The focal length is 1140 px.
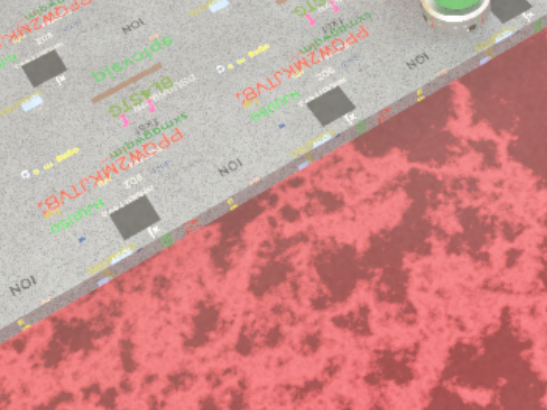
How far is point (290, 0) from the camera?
1.421 m

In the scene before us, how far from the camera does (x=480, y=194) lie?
216.9cm

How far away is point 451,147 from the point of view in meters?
2.232

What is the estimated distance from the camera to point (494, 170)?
7.184 ft
